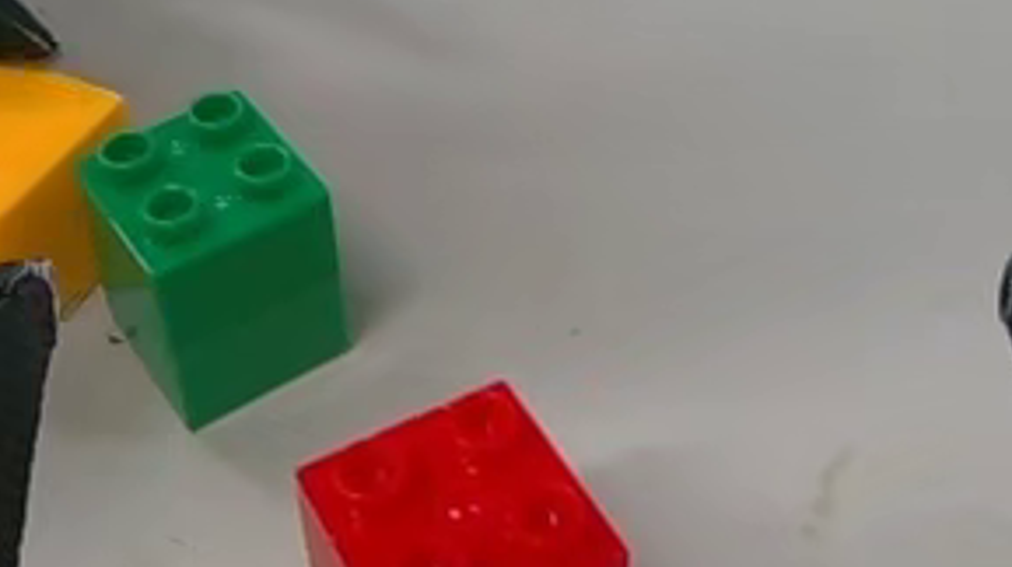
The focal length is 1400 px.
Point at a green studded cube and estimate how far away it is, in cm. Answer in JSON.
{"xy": [218, 243], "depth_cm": 20.8}
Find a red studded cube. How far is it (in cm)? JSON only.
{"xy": [467, 565], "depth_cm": 16.3}
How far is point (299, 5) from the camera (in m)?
0.315
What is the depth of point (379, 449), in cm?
17.5
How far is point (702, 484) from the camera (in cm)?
21.3
